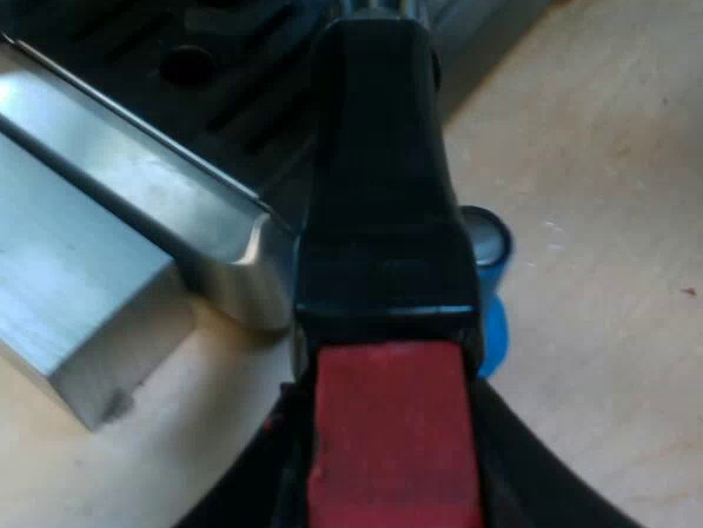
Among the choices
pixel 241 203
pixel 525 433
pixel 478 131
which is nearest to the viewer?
pixel 525 433

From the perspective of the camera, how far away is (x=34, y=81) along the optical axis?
0.255 meters

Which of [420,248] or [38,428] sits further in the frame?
[38,428]

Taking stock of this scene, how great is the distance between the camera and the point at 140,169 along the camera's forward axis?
9.43 inches

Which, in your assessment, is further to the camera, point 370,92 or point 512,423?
point 370,92

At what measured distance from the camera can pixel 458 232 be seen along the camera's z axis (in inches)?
4.12

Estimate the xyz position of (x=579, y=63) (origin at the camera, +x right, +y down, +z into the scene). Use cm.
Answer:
(11.2, -9.8, 35.2)

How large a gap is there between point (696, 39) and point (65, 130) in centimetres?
30.4

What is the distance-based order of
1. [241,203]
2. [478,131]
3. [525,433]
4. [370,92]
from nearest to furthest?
[525,433] < [370,92] < [241,203] < [478,131]

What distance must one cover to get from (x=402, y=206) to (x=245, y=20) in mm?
191

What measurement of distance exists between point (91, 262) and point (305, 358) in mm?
147

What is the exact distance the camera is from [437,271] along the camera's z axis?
0.099m

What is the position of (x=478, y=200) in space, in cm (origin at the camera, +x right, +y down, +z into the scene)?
(5.5, -2.7, 30.7)

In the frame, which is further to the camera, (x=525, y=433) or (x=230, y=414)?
(x=230, y=414)

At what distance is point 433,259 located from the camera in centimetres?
10.0

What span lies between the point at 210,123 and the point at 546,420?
0.522 feet

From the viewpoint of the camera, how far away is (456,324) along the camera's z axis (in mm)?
96

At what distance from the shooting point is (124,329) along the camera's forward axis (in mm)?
225

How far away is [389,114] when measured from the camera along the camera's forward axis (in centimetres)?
12.5

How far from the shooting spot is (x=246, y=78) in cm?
25.8

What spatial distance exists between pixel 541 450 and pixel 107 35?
234 millimetres

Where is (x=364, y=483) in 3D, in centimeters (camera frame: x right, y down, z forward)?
(0.1, 2.5, 8.0)
